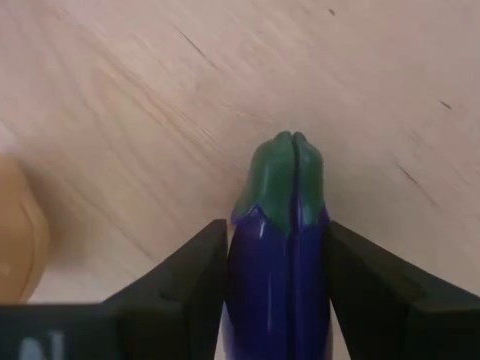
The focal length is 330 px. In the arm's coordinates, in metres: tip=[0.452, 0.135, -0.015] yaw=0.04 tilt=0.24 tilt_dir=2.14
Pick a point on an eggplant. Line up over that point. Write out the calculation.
Eggplant: pixel (279, 249)
Spot straight below the gripper: (281, 233)
Offset right in the image ~ 0.001 m
Offset up in the image ~ 0.003 m
Image right, in the arm's axes = (cos(yaw), sin(yaw)) = (cos(0.04), sin(0.04)) = (0.999, 0.040)
Image up, in the arm's axes = (-sin(yaw), cos(yaw)) = (-0.040, 0.999)
Move = offset right * image right + offset up * image up = 0.001 * (0.999, 0.040) + 0.003 * (-0.040, 0.999) = (0.001, 0.003) m
Target = tip + move = (0.452, 0.135) + (0.001, 0.003) = (0.453, 0.138) m
Length of the move = sqrt(0.001**2 + 0.003**2) = 0.003 m
Lined up already (within 0.02 m)? 0.003 < 0.02, so yes
